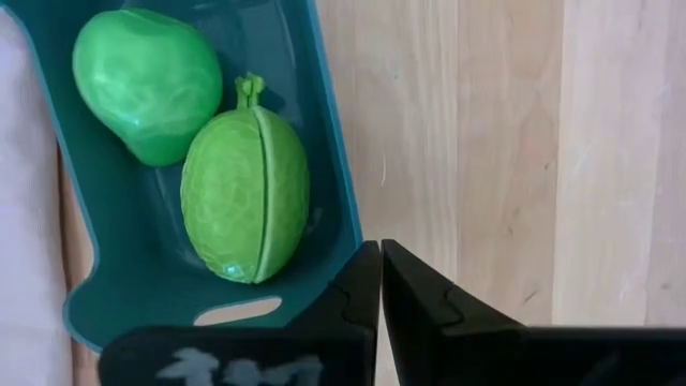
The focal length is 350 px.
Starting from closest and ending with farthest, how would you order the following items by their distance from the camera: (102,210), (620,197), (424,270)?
1. (424,270)
2. (102,210)
3. (620,197)

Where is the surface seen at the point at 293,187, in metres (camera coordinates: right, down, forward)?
(-0.018, -0.003, 0.123)

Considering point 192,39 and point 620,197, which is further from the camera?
point 620,197

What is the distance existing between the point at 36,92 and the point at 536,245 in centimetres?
23.8

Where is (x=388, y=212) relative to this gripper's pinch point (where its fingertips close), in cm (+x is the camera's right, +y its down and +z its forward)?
(1.0, -1.0, 5.2)

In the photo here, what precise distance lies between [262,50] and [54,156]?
0.358ft

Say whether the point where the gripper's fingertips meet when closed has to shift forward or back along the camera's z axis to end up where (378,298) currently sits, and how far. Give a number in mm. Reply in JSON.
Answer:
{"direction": "back", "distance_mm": 40}

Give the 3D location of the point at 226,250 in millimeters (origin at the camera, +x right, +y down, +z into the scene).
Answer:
(-41, 19, 120)

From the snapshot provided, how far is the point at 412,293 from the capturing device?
0.07m

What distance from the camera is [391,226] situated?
162mm

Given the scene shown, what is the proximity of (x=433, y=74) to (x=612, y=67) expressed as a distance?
80 mm

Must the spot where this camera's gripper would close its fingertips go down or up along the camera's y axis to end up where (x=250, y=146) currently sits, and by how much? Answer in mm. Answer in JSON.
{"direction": "up", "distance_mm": 35}

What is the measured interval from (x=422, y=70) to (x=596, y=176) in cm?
9.4

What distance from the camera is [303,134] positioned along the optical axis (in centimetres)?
15.3

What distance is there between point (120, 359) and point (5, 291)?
0.587 feet

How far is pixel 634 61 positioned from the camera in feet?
0.50

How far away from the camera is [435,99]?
154mm

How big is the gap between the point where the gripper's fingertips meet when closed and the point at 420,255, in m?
0.06

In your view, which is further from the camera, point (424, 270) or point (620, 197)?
point (620, 197)

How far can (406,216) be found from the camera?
161 millimetres

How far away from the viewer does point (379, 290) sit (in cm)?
7.2

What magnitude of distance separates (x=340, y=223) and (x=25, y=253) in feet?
0.47

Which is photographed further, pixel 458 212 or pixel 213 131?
pixel 458 212

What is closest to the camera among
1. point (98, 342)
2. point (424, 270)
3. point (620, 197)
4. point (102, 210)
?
point (424, 270)

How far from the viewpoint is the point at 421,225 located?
162 mm

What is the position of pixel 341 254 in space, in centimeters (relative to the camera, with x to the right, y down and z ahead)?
(-0.1, 2.7, 15.5)

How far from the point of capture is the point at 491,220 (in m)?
0.16
